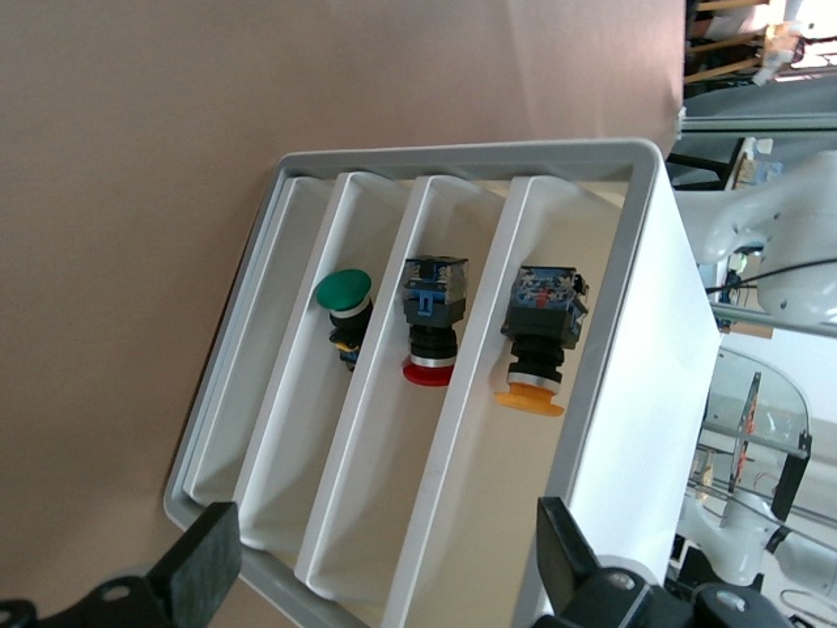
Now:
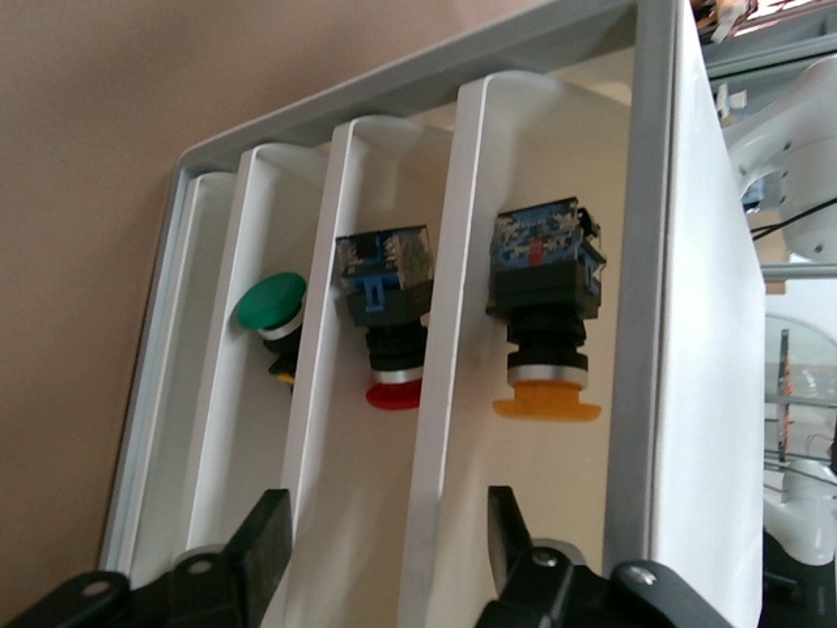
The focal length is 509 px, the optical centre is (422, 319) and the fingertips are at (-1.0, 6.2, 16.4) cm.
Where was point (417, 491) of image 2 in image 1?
[437, 441]
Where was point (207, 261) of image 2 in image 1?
[290, 244]
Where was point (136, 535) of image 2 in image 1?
[209, 442]
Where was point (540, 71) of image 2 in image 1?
[569, 179]
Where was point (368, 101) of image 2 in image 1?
[446, 166]
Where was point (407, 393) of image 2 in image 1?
[433, 375]
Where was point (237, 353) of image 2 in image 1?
[310, 322]
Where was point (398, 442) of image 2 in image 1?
[421, 406]
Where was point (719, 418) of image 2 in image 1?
[646, 429]
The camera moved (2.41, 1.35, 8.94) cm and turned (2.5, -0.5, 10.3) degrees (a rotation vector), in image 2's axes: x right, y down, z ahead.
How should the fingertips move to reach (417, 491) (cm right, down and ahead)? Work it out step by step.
Same point in image 1: (437, 441)
Lens distortion: small
Corrected for the turn = (437, 441) rotated by (-2.5, 0.5, -10.3) degrees = (465, 460)
Shift in x = 465 - 417 = 48 px
Pixels from centre = 465 - 422 = 43 px
Depth = (focal length · move right - pixels from centre · move ahead) / shift = (509 · 2.41 - 43 · 8.94) / 48 = (1226.69 - 384.42) / 48 = 842.27 / 48 = 17.5 cm
Right of the camera = (x - centre x) · depth / focal length = (417 - 422) · 17.5 / 509 = -0.2 cm
Down from the camera = (y - centre y) · depth / focal length = (491 - 319) · 17.5 / 509 = 5.9 cm
Offset = (right, down, depth) - fingertips = (-0.2, 5.9, 17.5) - (-1.0, 6.2, 16.4) = (0.8, -0.3, 1.1) cm
Would closing now pinch that exact spot? maybe
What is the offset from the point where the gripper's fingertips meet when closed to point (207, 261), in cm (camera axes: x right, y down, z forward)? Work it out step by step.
Same point in image 1: (290, 244)
Lens distortion: small
Corrected for the turn = (290, 244) rotated by (-2.5, 0.5, -10.3) degrees = (286, 291)
Shift in x = 286 - 207 = 79 px
Pixels from centre = 286 - 422 = -136 px
Depth = (focal length · move right - pixels from centre · move ahead) / shift = (509 · 2.41 - (-136) · 8.94) / 79 = (1226.69 - (-1215.84)) / 79 = 2442.53 / 79 = 30.9 cm
Right of the camera = (x - centre x) · depth / focal length = (207 - 422) · 30.9 / 509 = -13.1 cm
Down from the camera = (y - centre y) · depth / focal length = (261 - 319) · 30.9 / 509 = -3.5 cm
Offset = (right, down, depth) - fingertips = (-13.1, -3.5, 30.9) - (-1.0, 6.2, 16.4) = (-12.1, -9.7, 14.5) cm
Would closing now pinch that exact spot? no
